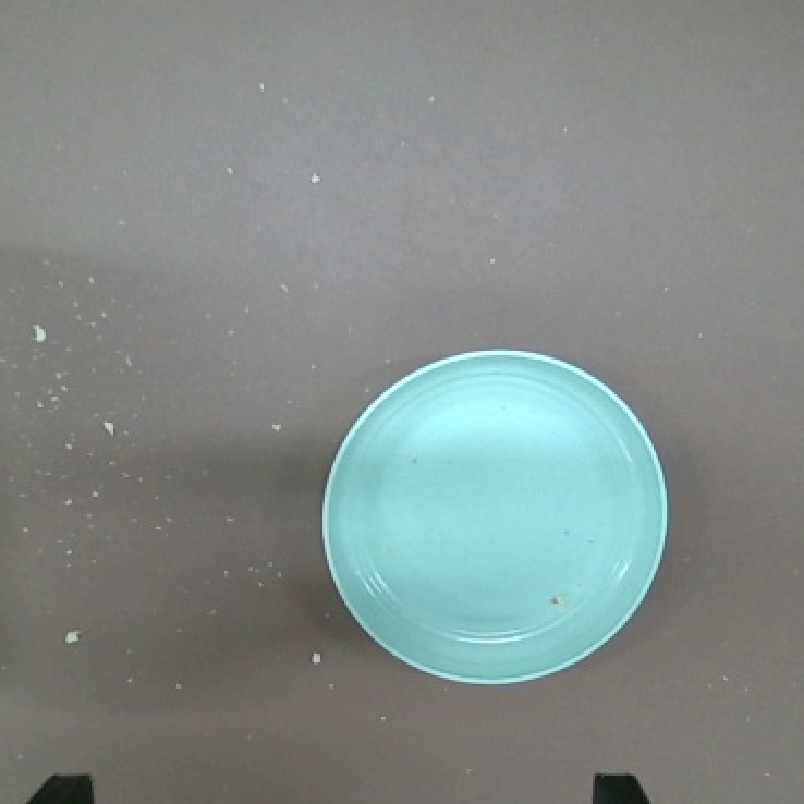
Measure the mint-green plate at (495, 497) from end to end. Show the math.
True span ≈ 19.8 cm
Edges: (323, 517), (665, 517)
Span in the image = 665 - 323 = 342 px
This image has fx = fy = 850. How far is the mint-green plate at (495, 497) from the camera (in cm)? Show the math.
Depth = focal length · true span / span in the image = 850 · 19.8 / 342 = 49.2 cm
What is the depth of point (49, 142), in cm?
46.3
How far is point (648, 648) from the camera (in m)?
0.53
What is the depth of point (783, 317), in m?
0.49
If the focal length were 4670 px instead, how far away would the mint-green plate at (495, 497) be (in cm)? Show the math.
Depth = focal length · true span / span in the image = 4670 · 19.8 / 342 = 270.4 cm
